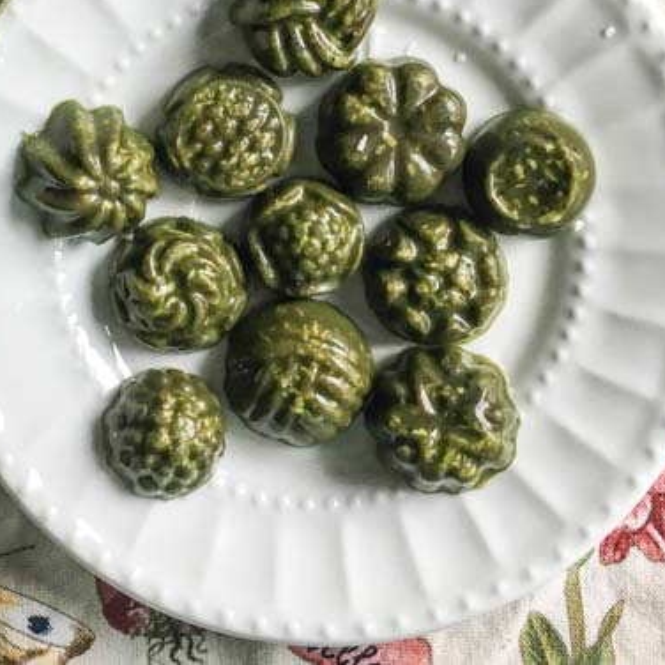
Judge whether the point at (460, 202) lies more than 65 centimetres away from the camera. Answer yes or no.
No.
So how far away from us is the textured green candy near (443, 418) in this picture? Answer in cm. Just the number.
39
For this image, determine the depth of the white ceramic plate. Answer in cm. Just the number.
41
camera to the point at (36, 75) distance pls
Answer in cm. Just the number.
40
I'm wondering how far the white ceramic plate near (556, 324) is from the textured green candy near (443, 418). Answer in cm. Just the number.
4
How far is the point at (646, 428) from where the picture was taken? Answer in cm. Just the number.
40
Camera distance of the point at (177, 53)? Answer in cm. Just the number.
41
